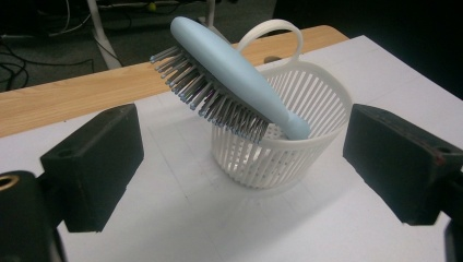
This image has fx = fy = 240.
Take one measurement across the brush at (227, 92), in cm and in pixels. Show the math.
Actual size: about 4.1 cm
Edge pixels: (205, 118), (251, 65)
Size in pixels = sqrt((251 - 205)^2 + (118 - 65)^2) = 70 px
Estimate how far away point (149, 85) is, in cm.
35.8
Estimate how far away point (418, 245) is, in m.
0.248
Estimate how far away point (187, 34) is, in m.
0.119
